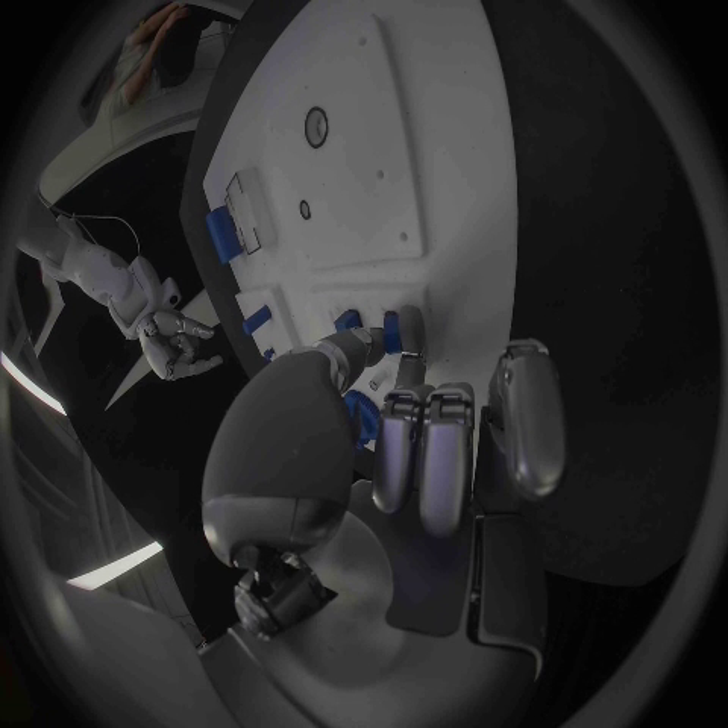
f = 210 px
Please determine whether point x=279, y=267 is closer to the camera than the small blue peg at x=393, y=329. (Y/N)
N.
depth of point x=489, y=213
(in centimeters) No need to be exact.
8
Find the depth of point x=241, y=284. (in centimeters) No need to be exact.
31
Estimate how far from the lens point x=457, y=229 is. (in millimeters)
98
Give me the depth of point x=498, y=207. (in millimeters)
79
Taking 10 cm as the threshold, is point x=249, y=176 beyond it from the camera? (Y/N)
Y.
